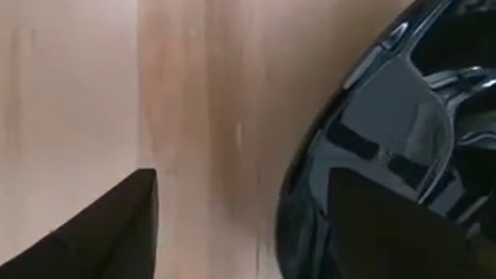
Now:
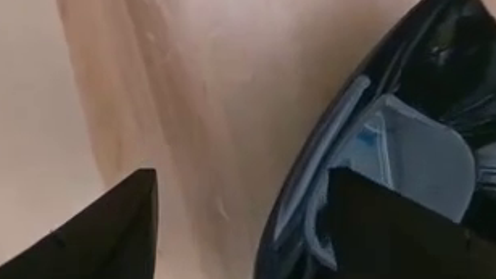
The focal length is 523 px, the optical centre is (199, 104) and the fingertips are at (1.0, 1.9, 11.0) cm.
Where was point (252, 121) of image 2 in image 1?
[284, 57]
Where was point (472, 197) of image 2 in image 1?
[452, 154]
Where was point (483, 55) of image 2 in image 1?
out of view
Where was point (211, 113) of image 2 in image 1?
[251, 38]
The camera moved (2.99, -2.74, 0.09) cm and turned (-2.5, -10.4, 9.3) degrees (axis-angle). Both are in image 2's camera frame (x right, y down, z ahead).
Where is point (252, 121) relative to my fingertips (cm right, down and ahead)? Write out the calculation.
In image 1: (284, 57)
Lens distortion: small
Without the rotation = (284, 57) rotated by (2.5, 10.4, -9.3) degrees = (375, 9)
Shift in x = 375 - 252 = 123 px
Pixels from centre = 375 - 199 = 176 px
Depth = (focal length * move right - pixels from centre * move ahead) / shift = (523 * 2.99 - 176 * 0.09) / 123 = (1563.77 - 15.84) / 123 = 1547.93 / 123 = 12.6 cm
Right of the camera = (x - centre x) * depth / focal length = (252 - 199) * 12.6 / 523 = 1.3 cm
Down from the camera = (y - centre y) * depth / focal length = (121 - 104) * 12.6 / 523 = 0.4 cm
From the fingertips = (right, down, depth) - fingertips = (1.3, 0.4, 12.6) - (1.0, 1.9, 11.0) = (0.3, -1.5, 1.6) cm
Would the fingertips close on that exact spot? no
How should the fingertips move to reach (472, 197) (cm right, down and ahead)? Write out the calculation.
In image 1: (452, 154)
Lens distortion: small
Without the rotation = (452, 154) rotated by (2.5, 10.4, -9.3) degrees = (585, 81)
Shift in y = 81 - 197 = -116 px
Pixels from centre = 81 - 104 = -23 px
Depth = (focal length * move down - pixels from centre * move ahead) / shift = (523 * (-2.74) - (-23) * 0.09) / (-116) = (-1433.02 - (-2.07)) / (-116) = -1430.95 / (-116) = 12.3 cm
Right of the camera = (x - centre x) * depth / focal length = (472 - 199) * 12.3 / 523 = 6.4 cm
Down from the camera = (y - centre y) * depth / focal length = (197 - 104) * 12.3 / 523 = 2.2 cm
From the fingertips = (right, down, depth) - fingertips = (6.4, 2.2, 12.3) - (1.0, 1.9, 11.0) = (5.4, 0.3, 1.3) cm
Would the fingertips close on that exact spot? no
